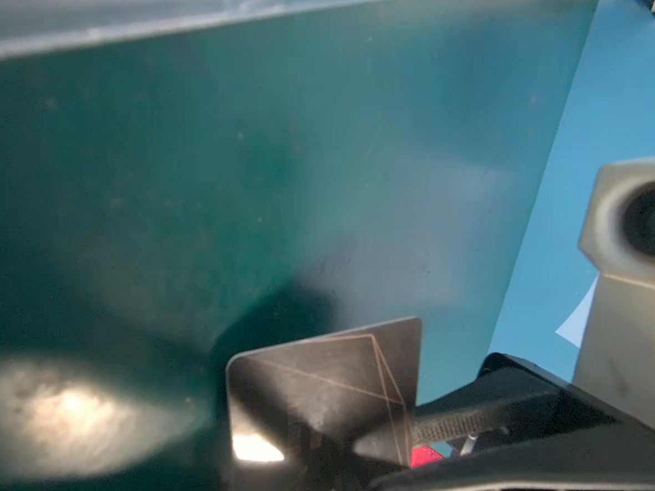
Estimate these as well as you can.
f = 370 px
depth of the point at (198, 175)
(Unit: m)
0.061
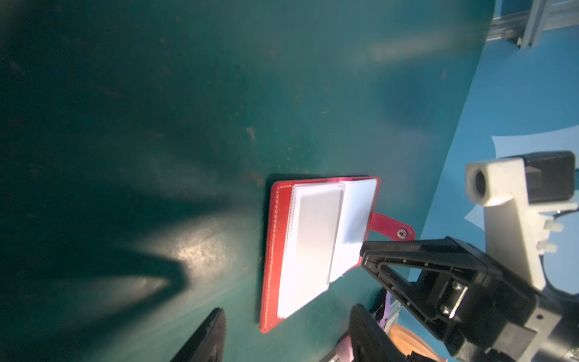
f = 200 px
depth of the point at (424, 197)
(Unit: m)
0.463
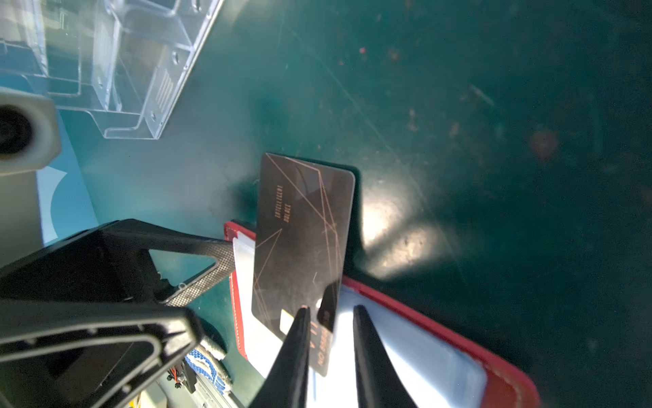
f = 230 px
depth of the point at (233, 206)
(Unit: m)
0.141
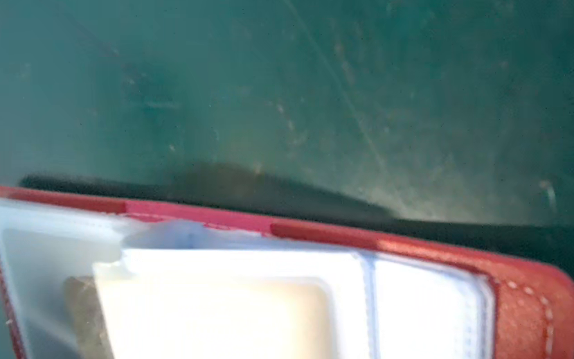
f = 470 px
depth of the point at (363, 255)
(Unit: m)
0.078
